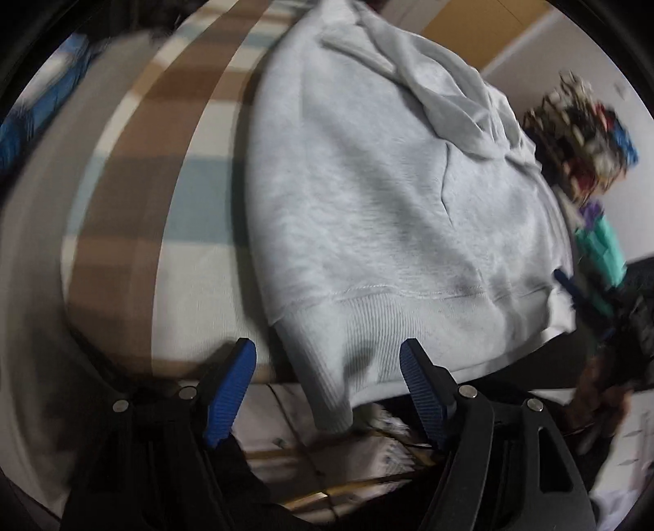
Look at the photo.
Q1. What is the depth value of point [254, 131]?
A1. Around 12.7 cm.

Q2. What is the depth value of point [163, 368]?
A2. Around 9.8 cm.

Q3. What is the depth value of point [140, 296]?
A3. Around 10.0 cm.

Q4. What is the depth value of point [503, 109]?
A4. Around 34.8 cm.

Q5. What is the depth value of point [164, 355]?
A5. Around 9.9 cm.

